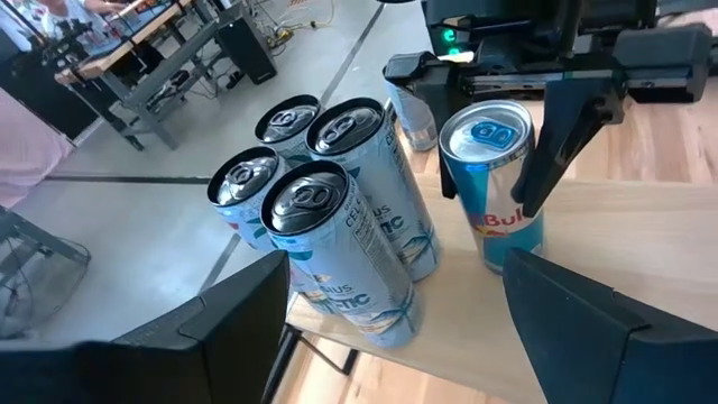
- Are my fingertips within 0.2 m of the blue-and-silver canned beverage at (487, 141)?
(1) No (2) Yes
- (2) Yes
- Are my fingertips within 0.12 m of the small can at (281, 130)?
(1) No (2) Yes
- (1) No
